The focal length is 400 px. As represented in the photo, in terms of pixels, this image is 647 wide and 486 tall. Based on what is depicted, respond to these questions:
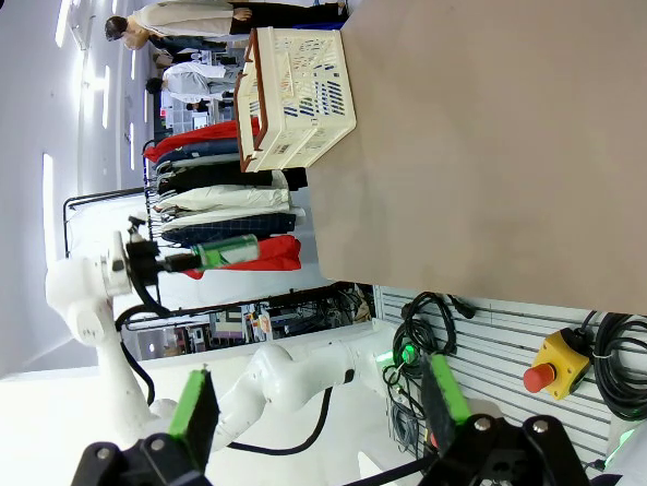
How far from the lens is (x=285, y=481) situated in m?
1.97

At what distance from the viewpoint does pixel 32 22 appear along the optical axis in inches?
86.51

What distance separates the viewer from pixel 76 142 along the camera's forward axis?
369.7 cm

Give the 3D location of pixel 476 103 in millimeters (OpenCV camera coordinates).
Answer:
(203, -188, 473)

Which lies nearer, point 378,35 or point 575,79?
point 575,79

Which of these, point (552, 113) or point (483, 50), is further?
point (483, 50)

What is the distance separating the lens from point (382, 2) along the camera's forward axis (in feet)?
2.09

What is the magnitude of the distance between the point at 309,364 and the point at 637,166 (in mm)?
824

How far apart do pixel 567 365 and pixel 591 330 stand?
0.07 m

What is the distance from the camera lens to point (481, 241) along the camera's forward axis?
50.6cm

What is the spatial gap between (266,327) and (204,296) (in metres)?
0.79

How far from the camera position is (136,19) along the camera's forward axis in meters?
2.21

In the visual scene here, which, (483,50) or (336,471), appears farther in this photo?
(336,471)

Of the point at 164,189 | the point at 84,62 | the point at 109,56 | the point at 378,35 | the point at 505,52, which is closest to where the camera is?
the point at 505,52

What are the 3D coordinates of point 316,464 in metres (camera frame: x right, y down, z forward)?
(-0.041, 1.301, 2.046)

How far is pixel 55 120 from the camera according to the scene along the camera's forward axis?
3009 millimetres

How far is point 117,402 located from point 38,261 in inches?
105.62

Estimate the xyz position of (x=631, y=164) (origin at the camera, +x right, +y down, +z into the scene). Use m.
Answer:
(0.285, -0.075, 0.277)

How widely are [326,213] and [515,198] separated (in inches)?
27.22

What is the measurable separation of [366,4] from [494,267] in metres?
0.58

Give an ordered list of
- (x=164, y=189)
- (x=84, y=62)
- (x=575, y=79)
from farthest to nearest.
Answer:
(x=84, y=62)
(x=164, y=189)
(x=575, y=79)

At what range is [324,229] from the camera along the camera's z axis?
3.677 feet

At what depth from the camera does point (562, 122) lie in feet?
1.14
